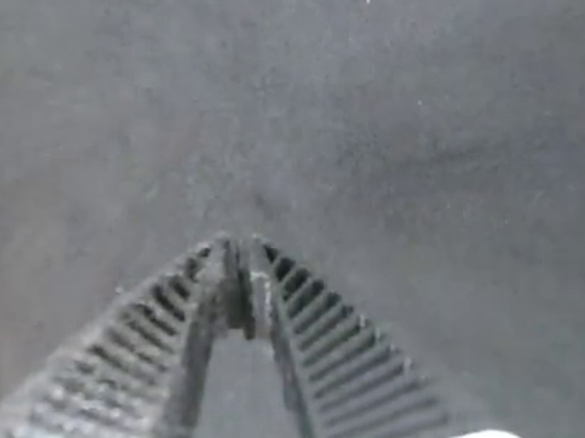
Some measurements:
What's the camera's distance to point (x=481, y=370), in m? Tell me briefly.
Relative to the camera, point (x=481, y=370) sits at a depth of 0.178 metres.
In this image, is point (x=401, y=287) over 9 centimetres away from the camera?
Yep.
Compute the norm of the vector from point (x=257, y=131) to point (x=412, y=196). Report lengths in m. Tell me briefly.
distance from point (x=257, y=131) to point (x=412, y=196) is roughly 0.045 metres
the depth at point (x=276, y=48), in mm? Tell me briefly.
From where the picture was taken, point (x=276, y=48) is about 175 millimetres away.
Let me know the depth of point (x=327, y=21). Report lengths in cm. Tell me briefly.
From the lens, point (x=327, y=21) is about 17.5 centimetres away.
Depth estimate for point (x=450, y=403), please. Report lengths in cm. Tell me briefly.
Relative to the camera, point (x=450, y=403) sits at a depth of 8.9 centimetres.
